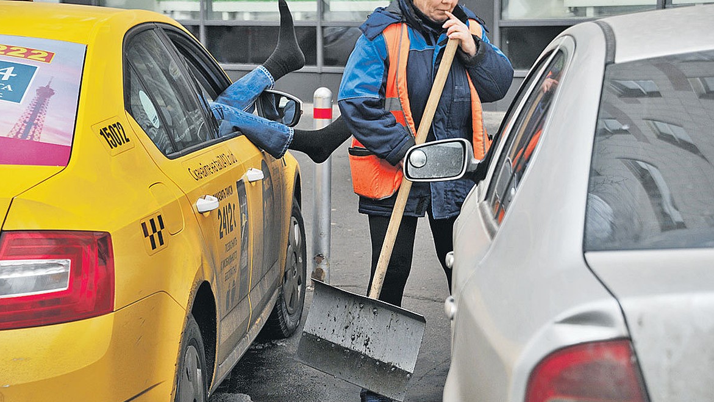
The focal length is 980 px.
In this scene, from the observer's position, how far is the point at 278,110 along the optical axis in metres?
5.16

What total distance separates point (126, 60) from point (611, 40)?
1.70 metres

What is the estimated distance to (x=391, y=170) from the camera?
4.35m

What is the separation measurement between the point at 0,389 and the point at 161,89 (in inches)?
62.2

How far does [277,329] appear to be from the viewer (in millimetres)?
5033

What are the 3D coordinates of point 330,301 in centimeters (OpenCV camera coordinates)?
(-11, 44, 427)

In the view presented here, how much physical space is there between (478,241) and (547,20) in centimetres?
1213

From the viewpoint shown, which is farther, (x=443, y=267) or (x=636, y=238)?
(x=443, y=267)

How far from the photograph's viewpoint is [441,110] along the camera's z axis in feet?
14.2

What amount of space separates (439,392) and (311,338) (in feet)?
2.18

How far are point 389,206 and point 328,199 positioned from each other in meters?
1.77

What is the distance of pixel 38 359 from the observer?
2265 mm

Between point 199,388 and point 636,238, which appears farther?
point 199,388

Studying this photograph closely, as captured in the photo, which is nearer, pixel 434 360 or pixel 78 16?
pixel 78 16

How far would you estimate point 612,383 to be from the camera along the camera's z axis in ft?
4.80

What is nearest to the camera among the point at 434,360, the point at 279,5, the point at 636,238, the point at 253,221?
the point at 636,238

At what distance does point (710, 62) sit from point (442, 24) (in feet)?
7.69

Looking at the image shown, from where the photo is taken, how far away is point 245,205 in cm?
390

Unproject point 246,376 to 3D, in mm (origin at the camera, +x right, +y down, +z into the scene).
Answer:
(-522, 830, 4634)

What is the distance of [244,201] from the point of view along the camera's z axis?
3.89m

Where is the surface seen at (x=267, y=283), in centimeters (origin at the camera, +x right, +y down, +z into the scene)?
(-40, 37, 445)

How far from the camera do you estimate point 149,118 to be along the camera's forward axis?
3246 millimetres

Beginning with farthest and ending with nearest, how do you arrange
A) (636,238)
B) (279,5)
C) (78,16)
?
(279,5)
(78,16)
(636,238)
